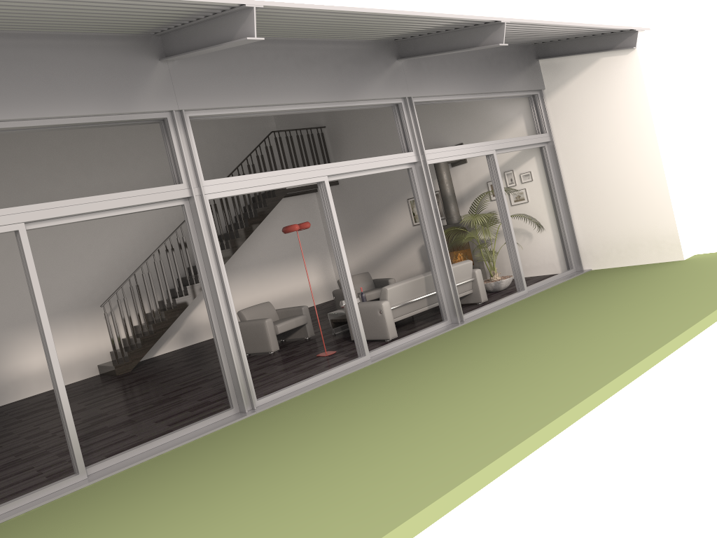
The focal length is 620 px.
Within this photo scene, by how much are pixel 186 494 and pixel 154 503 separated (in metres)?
0.23

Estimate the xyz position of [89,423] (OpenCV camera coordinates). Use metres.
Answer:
(-3.25, 2.15, 7.49)

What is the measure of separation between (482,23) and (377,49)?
4.84 feet

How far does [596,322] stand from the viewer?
6521mm

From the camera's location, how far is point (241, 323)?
382 inches

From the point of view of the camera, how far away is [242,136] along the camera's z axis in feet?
50.9

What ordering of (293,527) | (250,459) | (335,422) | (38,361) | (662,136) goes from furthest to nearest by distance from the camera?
1. (38,361)
2. (662,136)
3. (335,422)
4. (250,459)
5. (293,527)

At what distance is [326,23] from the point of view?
240 inches

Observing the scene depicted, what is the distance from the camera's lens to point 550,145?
10.2 metres

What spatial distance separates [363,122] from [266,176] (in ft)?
24.1

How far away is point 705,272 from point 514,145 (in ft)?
10.6

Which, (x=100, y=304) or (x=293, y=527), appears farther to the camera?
(x=100, y=304)

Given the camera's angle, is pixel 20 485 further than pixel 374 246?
No

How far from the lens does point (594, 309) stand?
719cm

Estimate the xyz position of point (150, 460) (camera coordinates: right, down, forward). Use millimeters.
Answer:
(-1788, 1857, 5345)

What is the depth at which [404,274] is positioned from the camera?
44.6 feet

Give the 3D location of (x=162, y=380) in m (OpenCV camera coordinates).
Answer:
(-2.96, 2.04, 9.38)

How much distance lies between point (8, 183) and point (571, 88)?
10.5 m

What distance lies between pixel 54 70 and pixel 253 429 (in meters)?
3.60

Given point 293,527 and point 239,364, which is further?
point 239,364

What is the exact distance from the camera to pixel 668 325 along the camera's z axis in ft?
18.9

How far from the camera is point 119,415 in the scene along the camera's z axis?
24.8ft

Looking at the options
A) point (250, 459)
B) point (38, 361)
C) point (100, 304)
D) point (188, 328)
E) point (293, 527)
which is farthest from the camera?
point (188, 328)
